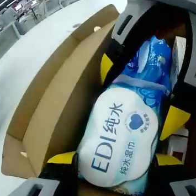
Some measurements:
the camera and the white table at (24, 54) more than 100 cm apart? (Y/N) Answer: N.
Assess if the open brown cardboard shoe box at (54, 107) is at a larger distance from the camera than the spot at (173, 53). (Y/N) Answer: N.
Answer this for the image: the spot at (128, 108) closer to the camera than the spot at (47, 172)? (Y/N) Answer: N.
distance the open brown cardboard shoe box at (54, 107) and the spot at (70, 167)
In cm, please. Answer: 7.6 cm.
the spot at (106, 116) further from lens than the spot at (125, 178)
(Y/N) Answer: Y.
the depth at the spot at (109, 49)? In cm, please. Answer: 12.5 cm.
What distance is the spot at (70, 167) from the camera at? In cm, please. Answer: 8.1 cm.
